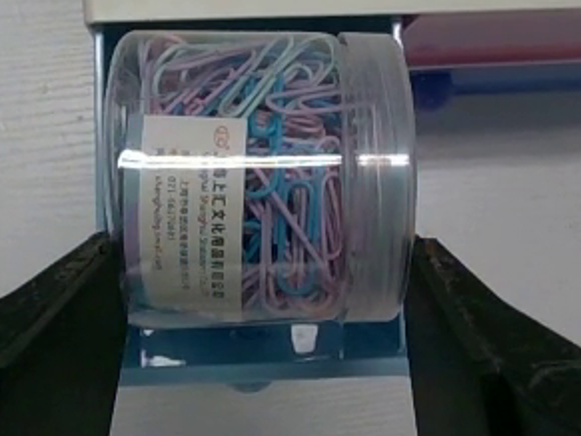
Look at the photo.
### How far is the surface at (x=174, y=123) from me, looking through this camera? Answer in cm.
Depth: 13.7 centimeters.

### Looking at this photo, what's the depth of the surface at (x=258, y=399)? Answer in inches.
About 13.4 inches from the camera.

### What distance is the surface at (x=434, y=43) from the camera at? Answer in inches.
8.9 inches or so.

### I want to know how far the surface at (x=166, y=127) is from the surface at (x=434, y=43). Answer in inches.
I'd say 4.5 inches.

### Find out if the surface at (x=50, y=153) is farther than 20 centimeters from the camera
Yep.

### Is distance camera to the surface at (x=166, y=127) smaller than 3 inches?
Nope.

